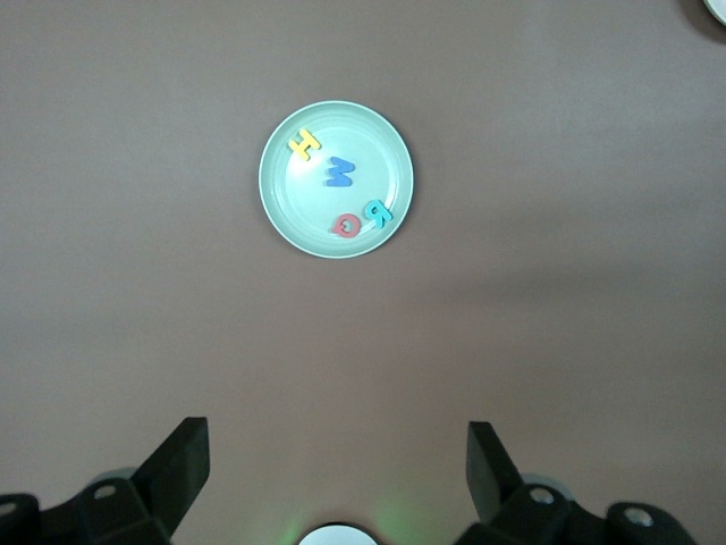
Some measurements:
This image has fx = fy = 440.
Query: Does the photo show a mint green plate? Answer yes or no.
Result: yes
